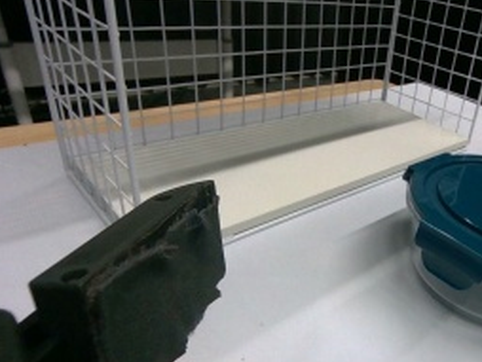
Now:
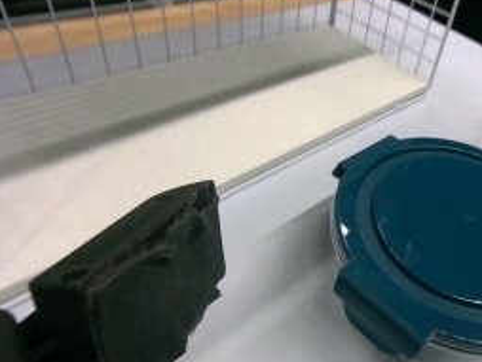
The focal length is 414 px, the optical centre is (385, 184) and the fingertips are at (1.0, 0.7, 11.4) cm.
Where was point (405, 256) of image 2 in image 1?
[468, 217]
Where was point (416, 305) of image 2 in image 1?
[481, 242]
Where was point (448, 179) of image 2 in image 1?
out of view
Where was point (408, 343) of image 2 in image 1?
[477, 270]
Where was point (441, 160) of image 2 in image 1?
out of view
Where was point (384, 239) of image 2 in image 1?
[450, 207]
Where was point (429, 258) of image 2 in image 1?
out of view
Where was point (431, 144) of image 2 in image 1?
[479, 159]
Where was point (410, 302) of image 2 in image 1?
[476, 240]
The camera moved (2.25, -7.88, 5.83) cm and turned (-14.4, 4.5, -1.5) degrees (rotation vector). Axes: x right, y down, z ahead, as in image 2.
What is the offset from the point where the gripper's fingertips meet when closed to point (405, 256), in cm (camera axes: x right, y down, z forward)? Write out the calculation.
Same point in image 1: (468, 217)
Lens distortion: small
Without the rotation = (468, 217) rotated by (14.4, -4.5, 1.5) degrees = (436, 114)
Disparity in y = 114 − 256 = -142 px
Pixels from centre = 114 − 184 = -70 px
Depth = (focal length × move down − pixels from centre × move ahead) / disparity = (414 × (-7.88) − (-70) × 5.83) / (-142) = (-3262.32 − (-408.1)) / (-142) = -2854.22 / (-142) = 20.1 cm
Right of the camera = (x − centre x) × depth / focal length = (405 − 385) × 20.1 / 414 = 1.0 cm
Down from the camera = (y − centre y) × depth / focal length = (256 − 184) × 20.1 / 414 = 3.5 cm
Offset = (right, down, depth) − fingertips = (1.0, 3.5, 20.1) − (1.0, 0.7, 11.4) = (0.0, 2.8, 8.7) cm
Between the fingers? no
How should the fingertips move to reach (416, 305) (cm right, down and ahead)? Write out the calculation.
Same point in image 1: (481, 242)
Lens distortion: small
Without the rotation = (481, 242) rotated by (14.4, -4.5, 1.5) degrees = (447, 139)
Disparity in y = 139 − 305 = -166 px
Pixels from centre = 139 − 184 = -45 px
Depth = (focal length × move down − pixels from centre × move ahead) / disparity = (414 × (-7.88) − (-45) × 5.83) / (-166) = (-3262.32 − (-262.35)) / (-166) = -2999.97 / (-166) = 18.1 cm
Right of the camera = (x − centre x) × depth / focal length = (416 − 385) × 18.1 / 414 = 1.4 cm
Down from the camera = (y − centre y) × depth / focal length = (305 − 184) × 18.1 / 414 = 5.3 cm
Offset = (right, down, depth) − fingertips = (1.4, 5.3, 18.1) − (1.0, 0.7, 11.4) = (0.4, 4.6, 6.7) cm
Between the fingers? no
